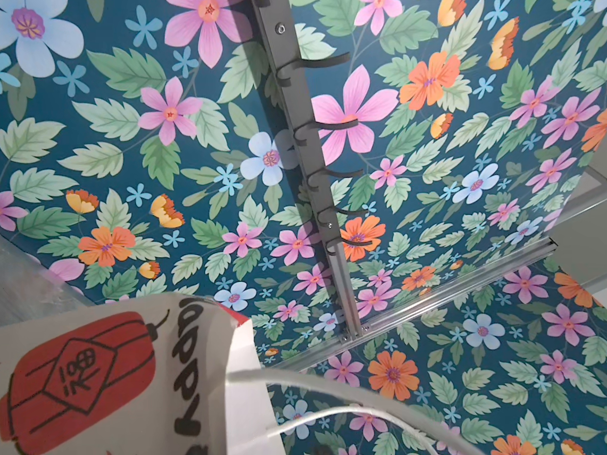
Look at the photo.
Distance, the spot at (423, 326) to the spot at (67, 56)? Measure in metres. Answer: They're about 0.903 metres apart.
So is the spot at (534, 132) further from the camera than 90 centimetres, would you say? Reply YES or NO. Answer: NO.
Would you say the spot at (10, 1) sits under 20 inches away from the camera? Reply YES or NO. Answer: YES.
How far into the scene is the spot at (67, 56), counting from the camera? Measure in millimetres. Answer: Approximately 341 millimetres.
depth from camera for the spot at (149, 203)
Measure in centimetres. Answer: About 47.7 centimetres from the camera.
